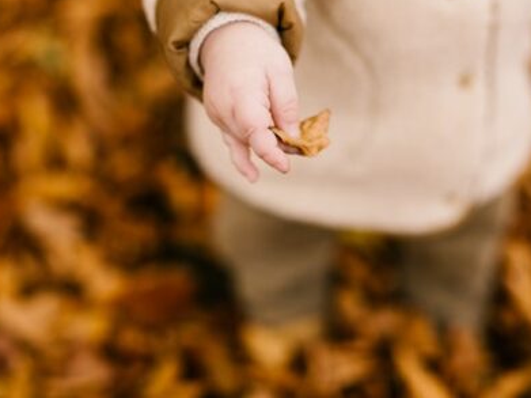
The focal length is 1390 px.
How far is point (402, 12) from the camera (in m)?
0.973
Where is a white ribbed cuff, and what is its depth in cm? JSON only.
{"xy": [215, 26], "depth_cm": 82.6}
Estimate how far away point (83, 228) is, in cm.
143.1
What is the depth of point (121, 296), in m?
1.380
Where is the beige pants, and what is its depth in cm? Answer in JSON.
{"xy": [308, 249], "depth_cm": 129.4}
